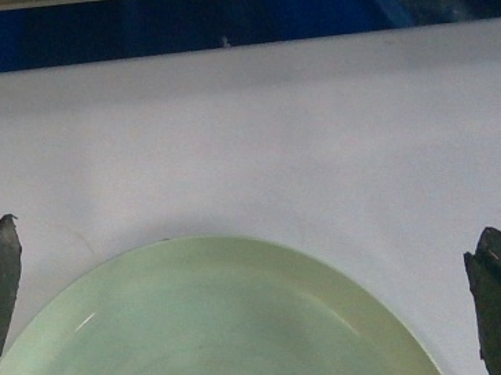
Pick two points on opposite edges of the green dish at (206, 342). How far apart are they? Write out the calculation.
True size ≈ 15.1 cm
Edges: (14, 342), (417, 342)
Size in pixels = 417 − 14 = 403 px
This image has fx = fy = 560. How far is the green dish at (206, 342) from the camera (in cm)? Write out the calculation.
Depth = focal length × true size ÷ size in pixels = 560 × 15.1 ÷ 403 = 21.0 cm
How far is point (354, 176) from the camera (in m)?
0.268
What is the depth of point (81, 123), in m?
0.278
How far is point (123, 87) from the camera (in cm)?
29.1
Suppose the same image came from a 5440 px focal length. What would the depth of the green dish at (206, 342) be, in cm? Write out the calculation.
Depth = focal length × true size ÷ size in pixels = 5440 × 15.1 ÷ 403 = 203.8 cm
